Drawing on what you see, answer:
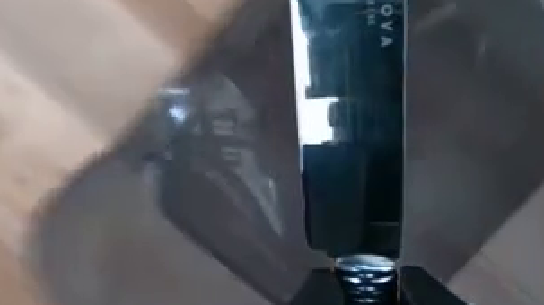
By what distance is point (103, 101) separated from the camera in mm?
228

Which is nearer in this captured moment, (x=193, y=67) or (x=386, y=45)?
(x=386, y=45)

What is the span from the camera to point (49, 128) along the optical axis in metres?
0.230

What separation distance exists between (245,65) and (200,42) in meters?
0.019

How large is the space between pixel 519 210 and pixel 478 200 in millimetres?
18

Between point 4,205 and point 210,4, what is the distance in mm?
113

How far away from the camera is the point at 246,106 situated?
0.226m

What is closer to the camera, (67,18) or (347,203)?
(347,203)

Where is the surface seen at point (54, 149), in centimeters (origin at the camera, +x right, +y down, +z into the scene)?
(-8.3, -0.1, 23.2)

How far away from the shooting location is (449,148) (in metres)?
0.225

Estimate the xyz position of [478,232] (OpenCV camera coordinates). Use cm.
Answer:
(8.4, 3.2, 23.0)

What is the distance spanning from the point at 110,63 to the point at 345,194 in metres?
0.156

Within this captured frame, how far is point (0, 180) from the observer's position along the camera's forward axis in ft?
0.769

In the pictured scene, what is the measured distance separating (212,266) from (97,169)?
5.9 centimetres

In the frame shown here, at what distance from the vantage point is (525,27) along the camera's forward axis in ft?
0.712

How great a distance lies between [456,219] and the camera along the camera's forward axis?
23.0 centimetres

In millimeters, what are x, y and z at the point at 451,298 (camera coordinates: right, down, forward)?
(28, 23, 88)

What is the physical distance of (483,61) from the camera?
219 mm

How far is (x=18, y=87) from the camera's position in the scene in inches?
8.98

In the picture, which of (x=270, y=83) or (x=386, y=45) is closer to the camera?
(x=386, y=45)

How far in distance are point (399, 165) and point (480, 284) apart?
16.6cm
